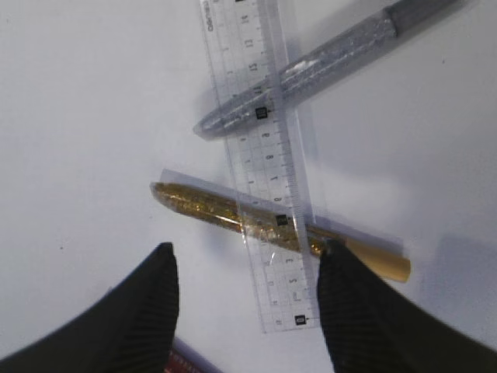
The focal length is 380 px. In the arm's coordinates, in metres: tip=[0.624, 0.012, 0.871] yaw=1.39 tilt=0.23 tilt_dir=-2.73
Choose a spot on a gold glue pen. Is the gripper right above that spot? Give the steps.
Gold glue pen: at (210, 208)
Going straight down, the gripper lands at: (262, 191)
Offset right in the image: about -0.024 m
Offset up in the image: about -0.008 m
Image right, in the arm's axes = (cos(yaw), sin(yaw)) = (cos(1.39), sin(1.39)) = (0.180, 0.984)
Image up, in the arm's axes = (-sin(yaw), cos(yaw)) = (-0.984, 0.180)
Move = offset right * image right + offset up * image up = -0.024 * (0.180, 0.984) + (-0.008) * (-0.984, 0.180) = (0.004, -0.025) m
New position = tip + move = (0.624, 0.012) + (0.004, -0.025) = (0.628, -0.013) m
Length of the move = sqrt(0.004^2 + (-0.025)^2) = 0.025 m
Lined up (within 0.02 m)? 0.025 >= 0.02, so no
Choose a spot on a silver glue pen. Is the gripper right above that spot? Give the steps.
Silver glue pen: at (326, 65)
Going straight down, the gripper lands at: (262, 191)
Offset right in the image: about 0.029 m
Offset up in the image: about 0.059 m
Image right, in the arm's axes = (cos(yaw), sin(yaw)) = (cos(1.39), sin(1.39)) = (0.180, 0.984)
Image up, in the arm's axes = (-sin(yaw), cos(yaw)) = (-0.984, 0.180)
Move = offset right * image right + offset up * image up = 0.029 * (0.180, 0.984) + 0.059 * (-0.984, 0.180) = (-0.053, 0.039) m
New position = tip + move = (0.624, 0.012) + (-0.053, 0.039) = (0.571, 0.051) m
Length of the move = sqrt((-0.053)^2 + 0.039^2) = 0.066 m
Lined up (within 0.02 m)? 0.066 >= 0.02, so no
